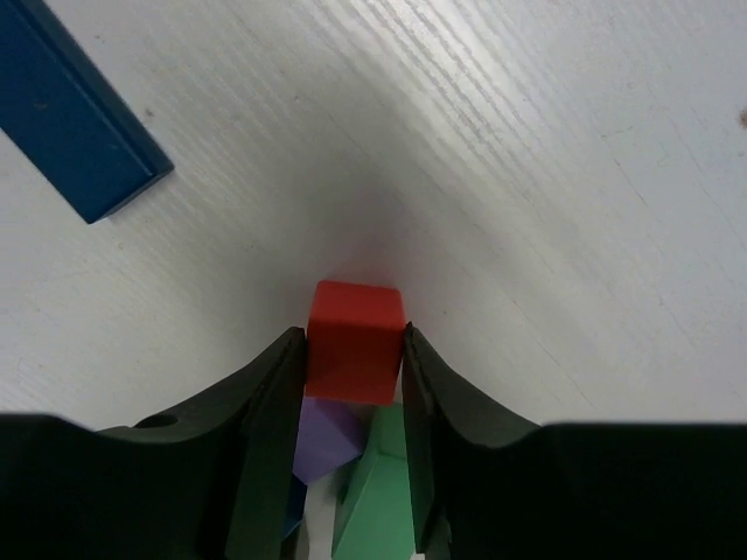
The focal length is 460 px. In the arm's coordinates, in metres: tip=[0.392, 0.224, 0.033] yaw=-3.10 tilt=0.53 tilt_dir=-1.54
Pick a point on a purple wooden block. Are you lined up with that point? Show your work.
Purple wooden block: pixel (327, 434)
Where the gripper would land: (354, 337)
Gap right in the image ≈ -0.010 m
Gap up in the image ≈ -0.045 m
Image right, in the arm's axes = (cos(yaw), sin(yaw)) = (cos(-3.10), sin(-3.10)) = (-0.999, -0.042)
Image up, in the arm's axes = (-sin(yaw), cos(yaw)) = (0.042, -0.999)
Move = gap right × image right + gap up × image up = -0.010 × (-0.999, -0.042) + (-0.045) × (0.042, -0.999) = (0.008, 0.045) m
Target = tip + move = (0.392, 0.224) + (0.008, 0.045) = (0.400, 0.269) m
Length of the move = √(0.008² + 0.045²) = 0.046 m
Lined up (within 0.02 m)? 0.046 ≥ 0.02, so no
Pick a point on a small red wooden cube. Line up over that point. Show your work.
Small red wooden cube: pixel (356, 341)
Where the gripper would land: (354, 337)
Gap right in the image ≈ 0.001 m
Gap up in the image ≈ 0.003 m
Image right, in the arm's axes = (cos(yaw), sin(yaw)) = (cos(-3.10), sin(-3.10)) = (-0.999, -0.042)
Image up, in the arm's axes = (-sin(yaw), cos(yaw)) = (0.042, -0.999)
Move = gap right × image right + gap up × image up = 0.001 × (-0.999, -0.042) + 0.003 × (0.042, -0.999) = (-0.001, -0.003) m
Target = tip + move = (0.392, 0.224) + (-0.001, -0.003) = (0.391, 0.221) m
Length of the move = √((-0.001)² + (-0.003)²) = 0.003 m
Already lined up (within 0.02 m)? 0.003 < 0.02, so yes
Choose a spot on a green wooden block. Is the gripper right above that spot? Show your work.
Green wooden block: pixel (376, 484)
Where the gripper would land: (354, 337)
Gap right in the image ≈ 0.008 m
Gap up in the image ≈ -0.055 m
Image right, in the arm's axes = (cos(yaw), sin(yaw)) = (cos(-3.10), sin(-3.10)) = (-0.999, -0.042)
Image up, in the arm's axes = (-sin(yaw), cos(yaw)) = (0.042, -0.999)
Move = gap right × image right + gap up × image up = 0.008 × (-0.999, -0.042) + (-0.055) × (0.042, -0.999) = (-0.010, 0.055) m
Target = tip + move = (0.392, 0.224) + (-0.010, 0.055) = (0.382, 0.279) m
Length of the move = √((-0.010)² + 0.055²) = 0.056 m
Lined up (within 0.02 m)? 0.056 ≥ 0.02, so no
